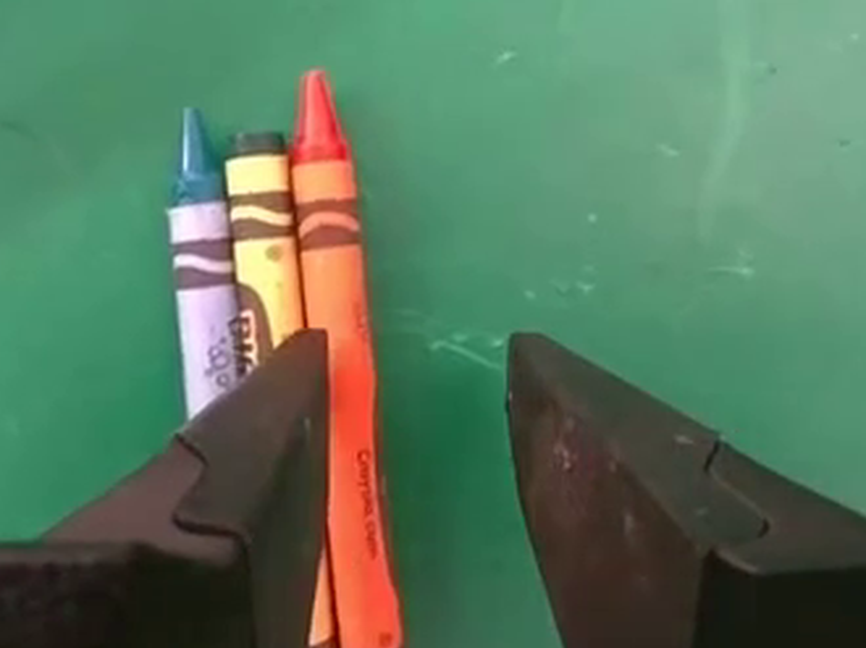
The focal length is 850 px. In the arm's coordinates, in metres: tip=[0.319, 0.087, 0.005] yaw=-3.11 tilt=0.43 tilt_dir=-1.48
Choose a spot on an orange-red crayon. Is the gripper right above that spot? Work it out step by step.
Orange-red crayon: at (321, 161)
Spot straight below the gripper: (418, 361)
Gap right in the image ≈ -0.013 m
Gap up in the image ≈ 0.027 m
Image right, in the arm's axes = (cos(yaw), sin(yaw)) = (cos(-3.11), sin(-3.11)) = (-1.000, -0.032)
Image up, in the arm's axes = (-sin(yaw), cos(yaw)) = (0.032, -1.000)
Move = gap right × image right + gap up × image up = -0.013 × (-1.000, -0.032) + 0.027 × (0.032, -1.000) = (0.014, -0.027) m
New position = tip + move = (0.319, 0.087) + (0.014, -0.027) = (0.333, 0.060) m
Distance to move = √(0.014² + (-0.027)²) = 0.030 m
Lined up (within 0.02 m)? 0.030 ≥ 0.02, so no
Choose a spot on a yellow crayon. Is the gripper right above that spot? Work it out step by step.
Yellow crayon: at (258, 169)
Spot straight below the gripper: (418, 361)
Gap right in the image ≈ -0.021 m
Gap up in the image ≈ 0.027 m
Image right, in the arm's axes = (cos(yaw), sin(yaw)) = (cos(-3.11), sin(-3.11)) = (-1.000, -0.032)
Image up, in the arm's axes = (-sin(yaw), cos(yaw)) = (0.032, -1.000)
Move = gap right × image right + gap up × image up = -0.021 × (-1.000, -0.032) + 0.027 × (0.032, -1.000) = (0.022, -0.026) m
New position = tip + move = (0.319, 0.087) + (0.022, -0.026) = (0.341, 0.061) m
Distance to move = √(0.022² + (-0.026)²) = 0.034 m
Lined up (within 0.02 m)? 0.034 ≥ 0.02, so no
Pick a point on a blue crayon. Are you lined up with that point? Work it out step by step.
Blue crayon: at (198, 216)
Spot straight below the gripper: (418, 361)
Gap right in the image ≈ -0.029 m
Gap up in the image ≈ 0.020 m
Image right, in the arm's axes = (cos(yaw), sin(yaw)) = (cos(-3.11), sin(-3.11)) = (-1.000, -0.032)
Image up, in the arm's axes = (-sin(yaw), cos(yaw)) = (0.032, -1.000)
Move = gap right × image right + gap up × image up = -0.029 × (-1.000, -0.032) + 0.020 × (0.032, -1.000) = (0.030, -0.019) m
New position = tip + move = (0.319, 0.087) + (0.030, -0.019) = (0.349, 0.068) m
Distance to move = √(0.030² + (-0.019)²) = 0.036 m
Lined up (within 0.02 m)? 0.036 ≥ 0.02, so no
